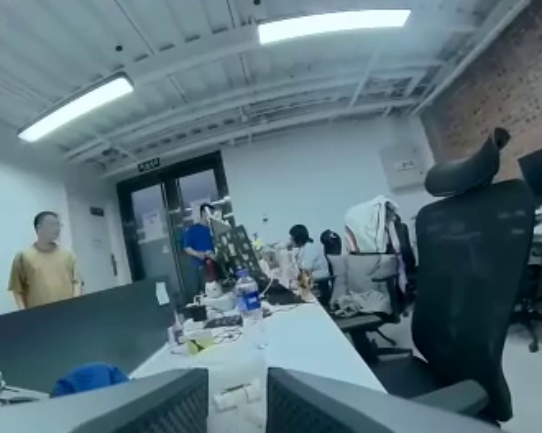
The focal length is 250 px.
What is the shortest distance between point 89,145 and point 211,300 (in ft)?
8.91

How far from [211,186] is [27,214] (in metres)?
2.46

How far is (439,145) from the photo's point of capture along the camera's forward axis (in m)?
3.17

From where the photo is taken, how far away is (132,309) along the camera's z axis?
1.962ft

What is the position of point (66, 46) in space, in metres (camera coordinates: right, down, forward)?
(-1.527, -1.413, 1.409)

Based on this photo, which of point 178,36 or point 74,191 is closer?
point 178,36

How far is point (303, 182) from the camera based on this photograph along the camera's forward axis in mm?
3546

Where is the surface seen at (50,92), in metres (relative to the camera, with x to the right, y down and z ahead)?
(-2.015, -1.263, 1.735)

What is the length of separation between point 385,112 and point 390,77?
861 mm

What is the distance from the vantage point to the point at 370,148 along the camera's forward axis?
355.4cm

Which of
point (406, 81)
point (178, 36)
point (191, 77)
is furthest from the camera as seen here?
point (406, 81)

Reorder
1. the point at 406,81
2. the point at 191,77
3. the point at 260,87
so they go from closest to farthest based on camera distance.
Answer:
1. the point at 191,77
2. the point at 260,87
3. the point at 406,81

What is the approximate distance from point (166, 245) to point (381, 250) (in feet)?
10.36

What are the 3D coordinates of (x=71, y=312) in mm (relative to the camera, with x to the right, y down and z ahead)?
(-406, 188, 388)

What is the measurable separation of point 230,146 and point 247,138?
0.900ft

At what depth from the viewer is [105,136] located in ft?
8.36

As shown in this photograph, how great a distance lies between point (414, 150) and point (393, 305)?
9.317 ft

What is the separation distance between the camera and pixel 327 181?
11.584 feet

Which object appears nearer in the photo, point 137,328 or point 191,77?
point 137,328

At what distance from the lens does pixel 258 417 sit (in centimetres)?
12.3

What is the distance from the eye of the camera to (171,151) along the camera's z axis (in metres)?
3.37

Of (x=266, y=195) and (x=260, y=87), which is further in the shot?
(x=266, y=195)

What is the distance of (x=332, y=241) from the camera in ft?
8.68
